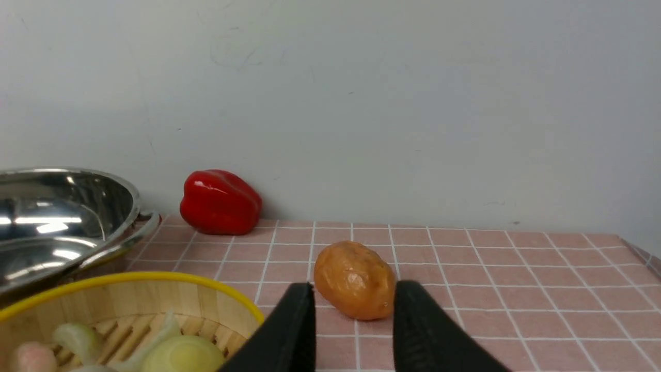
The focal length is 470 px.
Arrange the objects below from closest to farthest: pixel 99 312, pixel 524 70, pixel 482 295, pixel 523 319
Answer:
pixel 99 312 → pixel 523 319 → pixel 482 295 → pixel 524 70

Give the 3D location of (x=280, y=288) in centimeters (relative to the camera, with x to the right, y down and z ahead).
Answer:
(-6.1, 9.5, 47.4)

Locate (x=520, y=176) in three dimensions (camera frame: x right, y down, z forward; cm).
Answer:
(22.3, -2.2, 58.1)

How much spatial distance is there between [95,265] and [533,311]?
1.287 ft

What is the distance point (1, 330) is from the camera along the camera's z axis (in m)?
0.334

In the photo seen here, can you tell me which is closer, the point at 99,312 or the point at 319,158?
the point at 99,312

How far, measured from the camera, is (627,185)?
1.895ft

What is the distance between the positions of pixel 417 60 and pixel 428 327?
481 mm

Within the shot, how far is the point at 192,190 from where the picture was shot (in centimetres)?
54.9

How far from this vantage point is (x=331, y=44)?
0.534 meters

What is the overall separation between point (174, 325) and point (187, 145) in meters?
0.278

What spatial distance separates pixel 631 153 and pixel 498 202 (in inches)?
6.36

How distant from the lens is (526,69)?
528mm

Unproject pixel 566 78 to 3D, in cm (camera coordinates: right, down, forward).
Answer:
(25.4, -13.0, 53.0)

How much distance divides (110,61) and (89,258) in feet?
0.906

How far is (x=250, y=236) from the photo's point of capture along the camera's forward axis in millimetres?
569

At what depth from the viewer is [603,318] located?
0.432 m

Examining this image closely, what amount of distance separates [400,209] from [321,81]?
0.192 m

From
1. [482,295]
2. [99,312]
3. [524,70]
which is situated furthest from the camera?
[524,70]

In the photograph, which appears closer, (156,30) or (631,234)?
(156,30)

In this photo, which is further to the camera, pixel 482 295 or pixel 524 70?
pixel 524 70

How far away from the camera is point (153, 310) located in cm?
39.7

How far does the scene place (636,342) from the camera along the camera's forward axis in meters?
0.403
